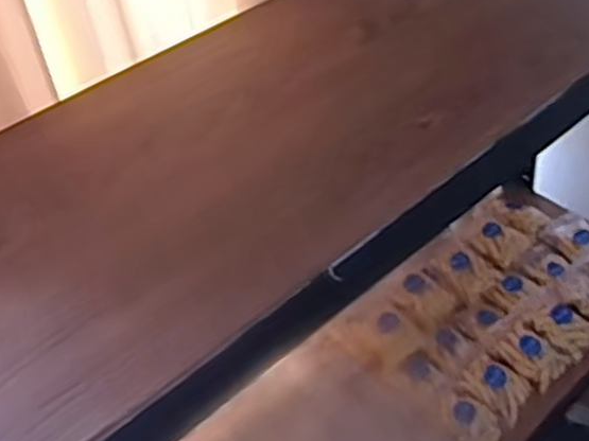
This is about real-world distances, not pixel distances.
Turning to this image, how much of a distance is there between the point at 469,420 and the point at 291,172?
469 millimetres

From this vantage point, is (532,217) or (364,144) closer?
(364,144)

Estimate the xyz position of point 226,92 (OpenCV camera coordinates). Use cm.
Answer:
(-5.2, -10.1, 65.2)

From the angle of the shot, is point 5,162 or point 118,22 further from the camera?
point 118,22

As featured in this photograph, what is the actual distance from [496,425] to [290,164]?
1.627ft

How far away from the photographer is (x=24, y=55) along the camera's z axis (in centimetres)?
65.5

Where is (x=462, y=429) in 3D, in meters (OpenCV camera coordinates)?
(0.195, 0.243, 0.945)

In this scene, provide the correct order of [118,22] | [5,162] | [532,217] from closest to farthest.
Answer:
[5,162] < [118,22] < [532,217]

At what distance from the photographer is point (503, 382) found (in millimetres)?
990

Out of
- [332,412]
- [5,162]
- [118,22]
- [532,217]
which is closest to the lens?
[5,162]

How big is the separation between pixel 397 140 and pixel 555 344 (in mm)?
526

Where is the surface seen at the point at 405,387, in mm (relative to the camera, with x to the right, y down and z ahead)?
(134, 200, 978)

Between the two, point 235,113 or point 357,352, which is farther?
point 357,352

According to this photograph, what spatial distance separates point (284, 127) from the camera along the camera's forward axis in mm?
635

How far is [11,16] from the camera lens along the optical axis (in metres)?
0.635

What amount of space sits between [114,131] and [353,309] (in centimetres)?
56.3

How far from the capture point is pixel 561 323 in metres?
1.034

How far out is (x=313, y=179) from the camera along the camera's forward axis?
62.7 centimetres

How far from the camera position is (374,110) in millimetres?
620

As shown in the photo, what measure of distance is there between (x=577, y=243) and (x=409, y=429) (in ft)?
1.304

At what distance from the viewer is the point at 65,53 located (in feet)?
2.233

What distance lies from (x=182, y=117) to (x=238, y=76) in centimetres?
5.5

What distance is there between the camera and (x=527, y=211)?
3.903 feet
